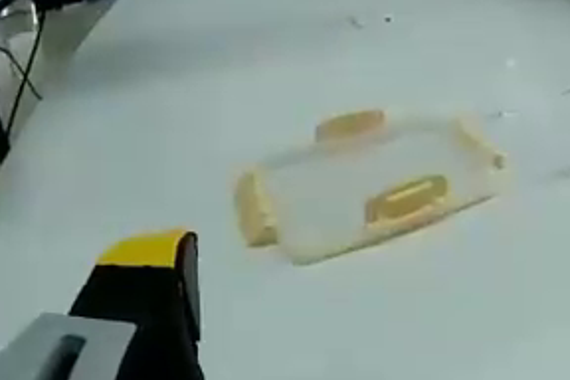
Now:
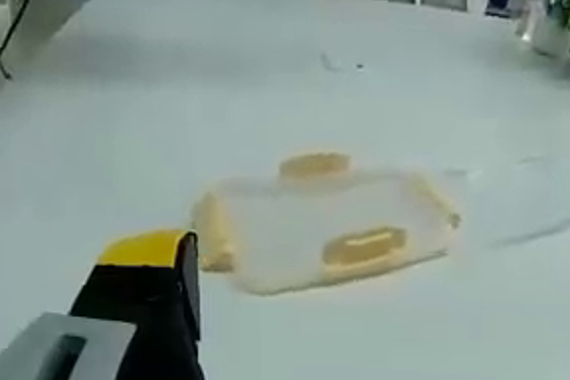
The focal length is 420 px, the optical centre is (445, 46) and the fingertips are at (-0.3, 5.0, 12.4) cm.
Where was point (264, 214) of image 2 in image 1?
[303, 183]
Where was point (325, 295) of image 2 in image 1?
[370, 254]
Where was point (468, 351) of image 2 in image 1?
[520, 295]
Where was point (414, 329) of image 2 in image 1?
[464, 278]
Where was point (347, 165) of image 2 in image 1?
[381, 121]
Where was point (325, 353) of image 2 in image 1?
[374, 314]
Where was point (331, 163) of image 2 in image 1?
[365, 121]
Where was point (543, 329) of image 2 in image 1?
out of view
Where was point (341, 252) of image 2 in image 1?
[383, 208]
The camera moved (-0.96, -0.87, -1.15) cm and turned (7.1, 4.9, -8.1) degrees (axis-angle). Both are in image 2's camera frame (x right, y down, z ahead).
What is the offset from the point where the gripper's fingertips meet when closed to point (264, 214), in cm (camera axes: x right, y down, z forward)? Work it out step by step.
Same point in image 1: (303, 183)
Lens distortion: too large to triangulate
Depth ≈ 28.0 cm
Right of the camera ≈ -13.8 cm
Down from the camera ≈ 12.8 cm
From the fingertips = (right, down, depth) - fingertips = (-13.8, 12.8, 28.0) - (-0.3, 5.0, 12.4) = (-13.5, 7.8, 15.6) cm
Between the fingers? no
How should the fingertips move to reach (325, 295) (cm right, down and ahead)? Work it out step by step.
Same point in image 1: (370, 254)
Lens distortion: too large to triangulate
Depth ≈ 22.4 cm
Right of the camera ≈ -7.6 cm
Down from the camera ≈ 15.8 cm
From the fingertips = (right, down, depth) - fingertips = (-7.6, 15.8, 22.4) - (-0.3, 5.0, 12.4) = (-7.3, 10.8, 10.0) cm
Between the fingers? no
